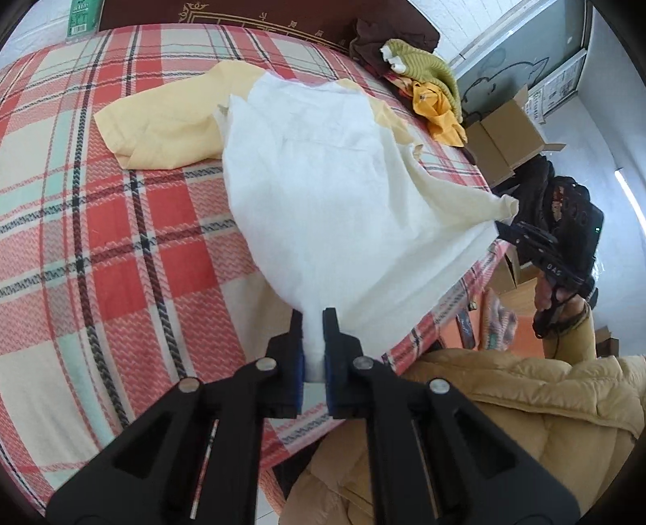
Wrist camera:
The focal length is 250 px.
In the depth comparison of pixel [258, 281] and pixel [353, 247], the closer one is pixel [258, 281].
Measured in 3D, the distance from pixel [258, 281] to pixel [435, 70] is 0.64 m.
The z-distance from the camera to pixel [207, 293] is 0.14 m.
